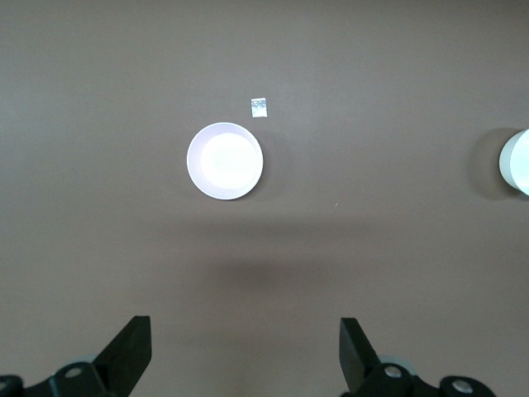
Input: Could you estimate how far the small paper tag is from the camera, in millimeters?
Output: 528
Input: how much do we shift the wrist sideways to center the fingers on the pink bowl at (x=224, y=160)
Use millimeters. Positive means right.
Output: -62
Input: Up or down in the image to point at the pink bowl?
Output: up
Input: quick one: wrist camera frame, up or down for the fingers to point at the small paper tag
Output: up
Input: How far past the fingertips, in the pointing direction, is the pink bowl, in millimeters?
Output: 388
